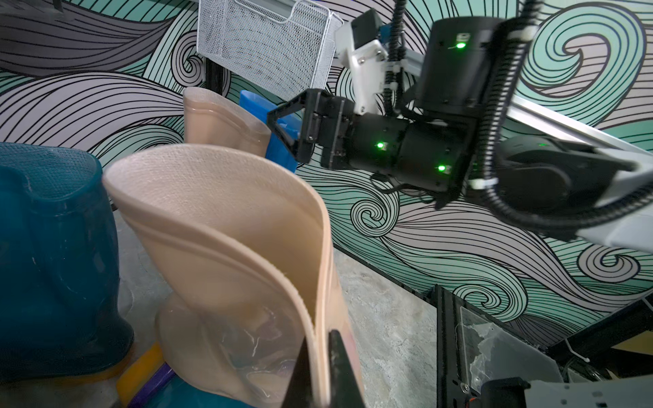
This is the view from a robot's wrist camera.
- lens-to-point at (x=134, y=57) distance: 42 cm
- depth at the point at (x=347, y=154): 24 cm
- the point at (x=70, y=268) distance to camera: 18 cm
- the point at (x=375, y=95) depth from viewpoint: 25 cm
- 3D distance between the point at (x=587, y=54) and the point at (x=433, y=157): 39 cm
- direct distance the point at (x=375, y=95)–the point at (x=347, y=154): 7 cm
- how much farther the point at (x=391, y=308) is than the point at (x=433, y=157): 30 cm
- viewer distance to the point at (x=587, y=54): 35 cm
